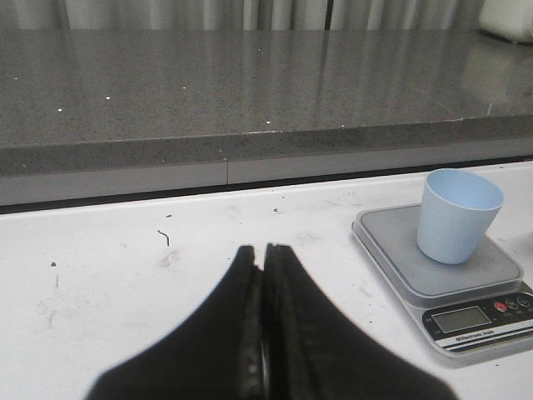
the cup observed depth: 0.41 m
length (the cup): 0.10 m
